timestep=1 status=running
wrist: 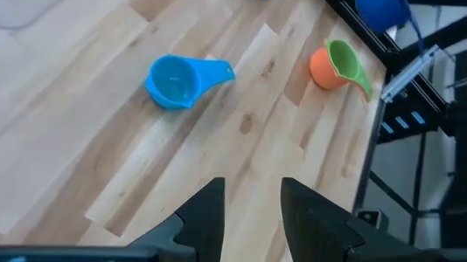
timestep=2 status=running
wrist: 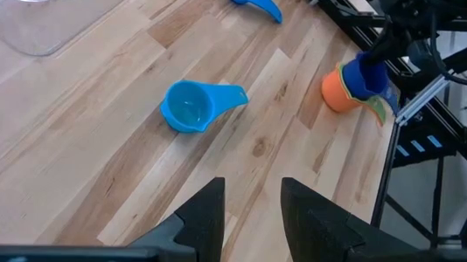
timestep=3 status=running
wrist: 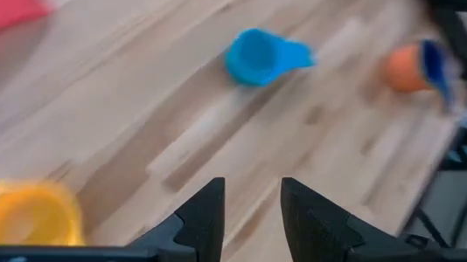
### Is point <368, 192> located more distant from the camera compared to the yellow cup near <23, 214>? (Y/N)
Y

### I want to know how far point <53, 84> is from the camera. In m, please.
0.275 m

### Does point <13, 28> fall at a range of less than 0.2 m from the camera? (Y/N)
N

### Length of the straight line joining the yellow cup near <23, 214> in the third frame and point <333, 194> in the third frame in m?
0.375 m

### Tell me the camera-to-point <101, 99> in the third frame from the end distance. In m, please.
0.333 m

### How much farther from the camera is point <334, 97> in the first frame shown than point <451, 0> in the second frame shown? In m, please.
0.179 m

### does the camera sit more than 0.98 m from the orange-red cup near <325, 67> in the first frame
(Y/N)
N

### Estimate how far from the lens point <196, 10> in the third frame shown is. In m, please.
0.356 m

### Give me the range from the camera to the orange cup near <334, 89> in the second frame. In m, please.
0.519 m

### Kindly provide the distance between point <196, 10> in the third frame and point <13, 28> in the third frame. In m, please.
0.192 m

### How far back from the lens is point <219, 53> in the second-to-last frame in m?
0.460 m

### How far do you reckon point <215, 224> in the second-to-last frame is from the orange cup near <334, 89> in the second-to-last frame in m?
0.492 m

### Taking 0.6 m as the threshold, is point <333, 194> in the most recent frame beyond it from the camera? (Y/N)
N

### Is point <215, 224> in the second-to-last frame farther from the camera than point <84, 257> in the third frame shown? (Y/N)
Y

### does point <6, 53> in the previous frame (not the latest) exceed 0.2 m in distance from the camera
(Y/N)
Y

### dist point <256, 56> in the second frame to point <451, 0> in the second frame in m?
0.281 m

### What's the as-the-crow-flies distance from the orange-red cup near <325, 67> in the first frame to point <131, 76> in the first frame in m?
0.332 m

